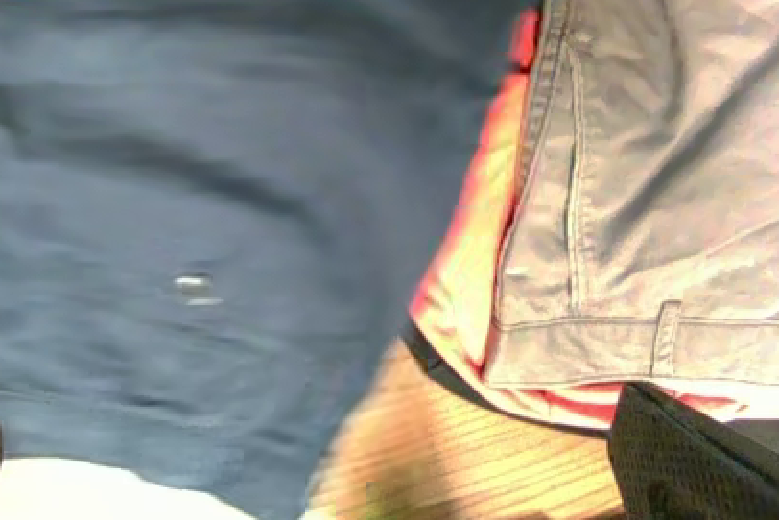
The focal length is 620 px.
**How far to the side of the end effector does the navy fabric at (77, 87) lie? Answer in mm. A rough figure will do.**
Left by 107mm

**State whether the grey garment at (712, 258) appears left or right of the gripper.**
Right

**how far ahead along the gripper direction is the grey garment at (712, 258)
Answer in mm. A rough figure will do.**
203mm

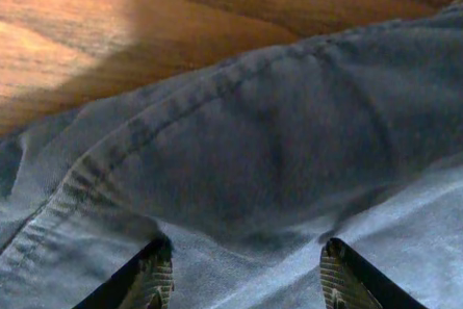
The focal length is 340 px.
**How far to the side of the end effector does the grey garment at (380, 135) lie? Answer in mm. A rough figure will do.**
Right by 40mm

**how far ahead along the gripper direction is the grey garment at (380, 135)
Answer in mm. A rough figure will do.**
19mm

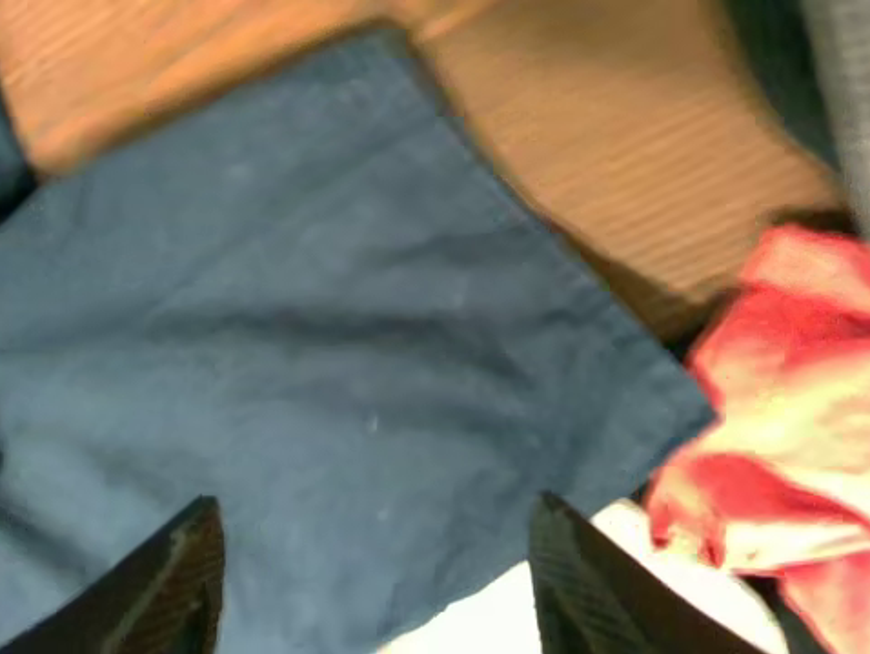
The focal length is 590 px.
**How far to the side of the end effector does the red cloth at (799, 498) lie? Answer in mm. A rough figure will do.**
Right by 148mm

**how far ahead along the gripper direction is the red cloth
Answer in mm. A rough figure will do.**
89mm

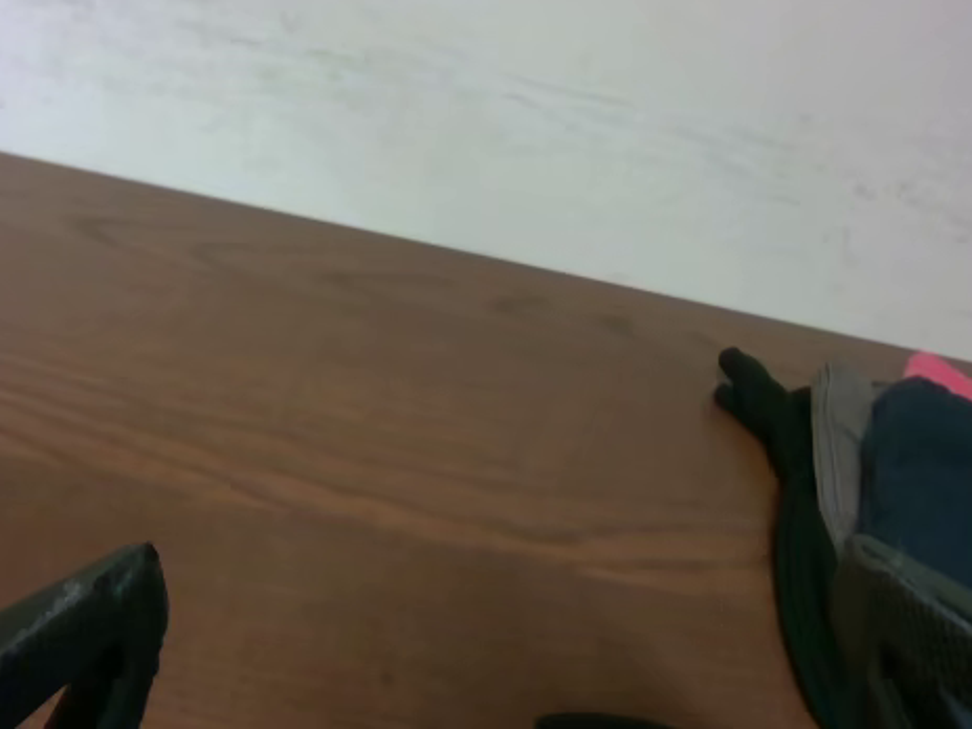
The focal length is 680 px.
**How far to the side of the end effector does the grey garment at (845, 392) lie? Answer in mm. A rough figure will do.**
Right by 219mm

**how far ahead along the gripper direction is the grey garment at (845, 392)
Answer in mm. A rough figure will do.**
304mm

